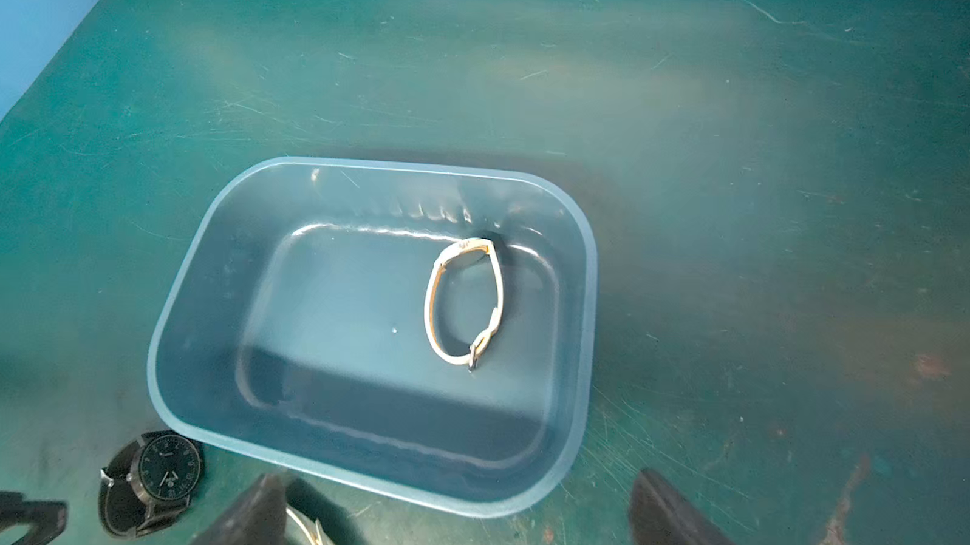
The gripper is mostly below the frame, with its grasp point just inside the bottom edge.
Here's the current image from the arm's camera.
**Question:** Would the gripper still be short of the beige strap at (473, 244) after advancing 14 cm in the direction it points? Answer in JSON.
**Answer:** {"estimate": true}

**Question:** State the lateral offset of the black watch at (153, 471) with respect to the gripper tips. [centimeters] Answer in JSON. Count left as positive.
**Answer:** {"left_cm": 18.0}

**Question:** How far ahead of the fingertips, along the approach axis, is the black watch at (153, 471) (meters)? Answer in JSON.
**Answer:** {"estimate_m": 0.109}

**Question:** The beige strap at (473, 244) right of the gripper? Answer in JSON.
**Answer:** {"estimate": true}

